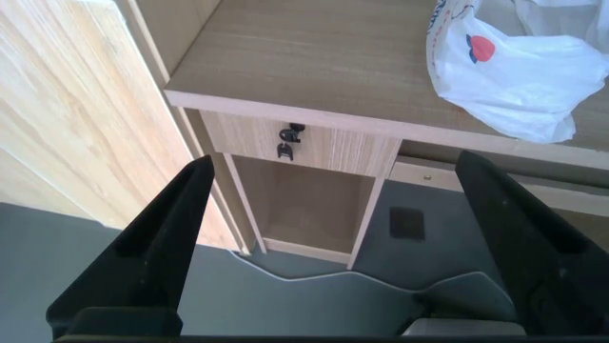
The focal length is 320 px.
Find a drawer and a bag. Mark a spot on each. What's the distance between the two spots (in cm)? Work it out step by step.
Drawer: pixel (333, 149), depth ≈ 47.8 cm
Bag: pixel (519, 50), depth ≈ 28.6 cm
Gap in the image plane ≈ 16.9 cm
Depth gap = 47.8 − 28.6 = 19.2 cm
Straight-line distance = √(gap in the image plane² + depth gap²) = √(16.9² + 19.2²) = 25.6 cm
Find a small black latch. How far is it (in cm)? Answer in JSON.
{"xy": [284, 149], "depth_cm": 46.7}
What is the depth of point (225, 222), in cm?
80.8
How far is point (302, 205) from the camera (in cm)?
98.8
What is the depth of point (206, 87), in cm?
42.1
